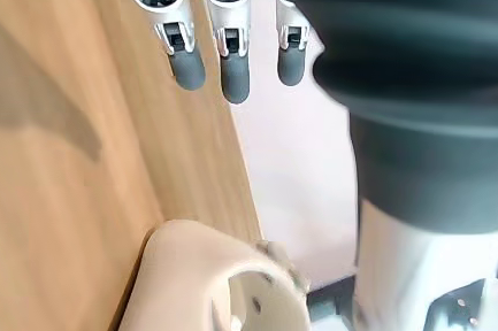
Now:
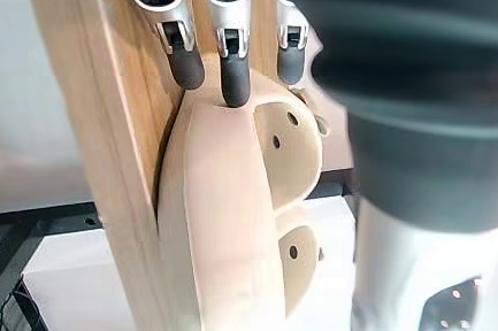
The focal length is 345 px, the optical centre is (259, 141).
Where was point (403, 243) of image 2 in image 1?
on the gripper
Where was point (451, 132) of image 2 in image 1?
on the gripper
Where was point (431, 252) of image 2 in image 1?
on the gripper
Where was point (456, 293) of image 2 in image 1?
on the gripper
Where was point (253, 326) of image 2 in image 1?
out of view
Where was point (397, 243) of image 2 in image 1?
on the gripper
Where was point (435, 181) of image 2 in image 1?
on the gripper
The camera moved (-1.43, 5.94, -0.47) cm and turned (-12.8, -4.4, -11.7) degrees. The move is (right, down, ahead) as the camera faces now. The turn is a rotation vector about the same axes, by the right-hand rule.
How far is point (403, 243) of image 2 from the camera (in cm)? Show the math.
In image 1: it moves with the camera, so can't triangulate
Depth ~ 6.2 cm
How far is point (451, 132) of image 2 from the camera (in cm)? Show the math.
In image 1: it moves with the camera, so can't triangulate
Depth ~ 4.8 cm
